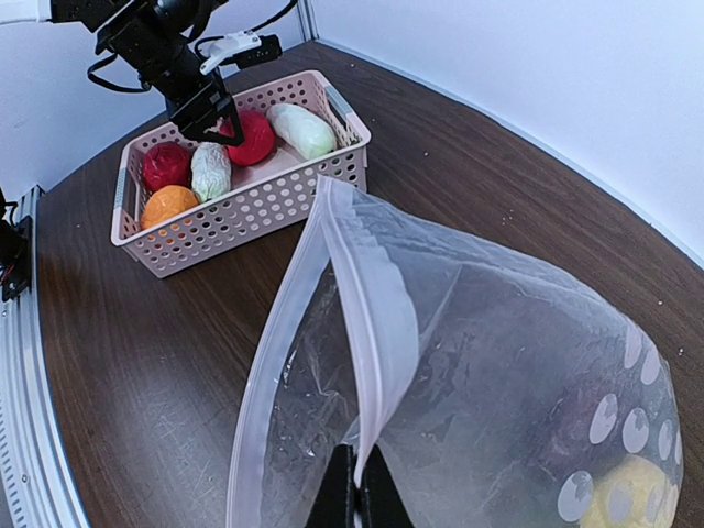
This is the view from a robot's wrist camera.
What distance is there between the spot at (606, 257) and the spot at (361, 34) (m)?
around 0.613 m
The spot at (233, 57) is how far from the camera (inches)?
around 13.8 in
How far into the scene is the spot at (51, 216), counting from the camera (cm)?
around 51.8 cm
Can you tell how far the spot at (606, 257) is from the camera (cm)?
around 34.8 cm
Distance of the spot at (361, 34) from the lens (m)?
around 0.661 m
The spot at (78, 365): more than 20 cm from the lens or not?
yes
